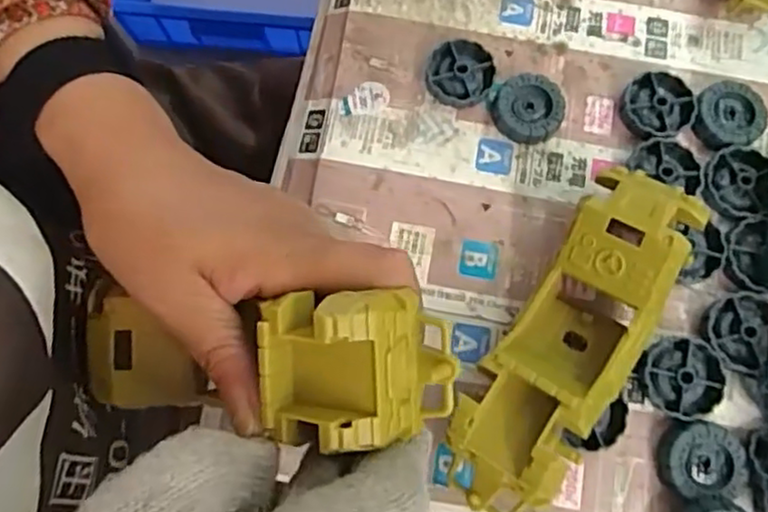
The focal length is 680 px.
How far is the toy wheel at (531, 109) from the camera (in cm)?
38.4
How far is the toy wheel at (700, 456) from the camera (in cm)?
33.3
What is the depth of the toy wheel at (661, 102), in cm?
38.5
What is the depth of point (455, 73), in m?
0.383
